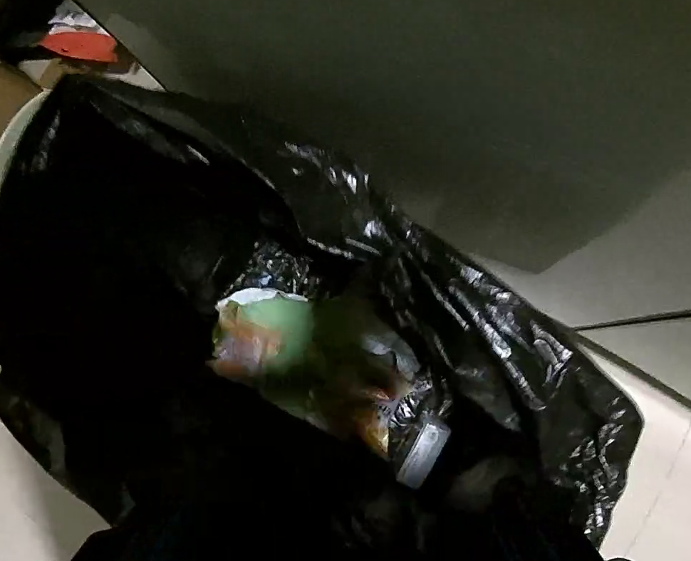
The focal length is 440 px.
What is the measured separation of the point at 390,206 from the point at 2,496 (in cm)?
83.9

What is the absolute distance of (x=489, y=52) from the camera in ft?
0.43

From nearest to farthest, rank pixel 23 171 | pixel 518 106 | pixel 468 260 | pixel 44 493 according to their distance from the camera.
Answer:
pixel 518 106
pixel 468 260
pixel 23 171
pixel 44 493

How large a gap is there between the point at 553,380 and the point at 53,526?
76.2 centimetres

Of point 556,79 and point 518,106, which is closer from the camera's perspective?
point 556,79

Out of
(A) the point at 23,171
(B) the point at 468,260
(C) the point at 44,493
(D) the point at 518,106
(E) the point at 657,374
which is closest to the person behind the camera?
(D) the point at 518,106

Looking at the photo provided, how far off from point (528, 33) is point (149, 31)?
0.629ft

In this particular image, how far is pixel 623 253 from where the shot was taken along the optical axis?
0.22 meters

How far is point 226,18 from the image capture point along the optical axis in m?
0.17

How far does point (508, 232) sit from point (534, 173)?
9.7 centimetres

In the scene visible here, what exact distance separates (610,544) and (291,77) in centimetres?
68.1

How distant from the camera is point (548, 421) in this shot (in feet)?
0.56

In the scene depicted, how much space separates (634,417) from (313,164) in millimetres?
192

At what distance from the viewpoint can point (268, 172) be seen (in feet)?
0.59

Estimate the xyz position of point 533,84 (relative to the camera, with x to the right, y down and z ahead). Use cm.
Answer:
(6.6, -7.4, 13.7)

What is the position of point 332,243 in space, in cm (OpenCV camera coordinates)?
(-0.5, -1.6, 18.3)

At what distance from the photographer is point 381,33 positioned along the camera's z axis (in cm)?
14.9

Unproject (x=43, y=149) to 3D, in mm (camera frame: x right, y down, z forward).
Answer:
(-185, -94, 220)

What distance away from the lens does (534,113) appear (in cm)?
15.3

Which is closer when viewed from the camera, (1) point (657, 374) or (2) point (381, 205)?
(2) point (381, 205)

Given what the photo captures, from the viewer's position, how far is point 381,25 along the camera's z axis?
0.14 m

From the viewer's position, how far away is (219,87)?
255mm

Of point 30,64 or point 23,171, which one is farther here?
point 30,64
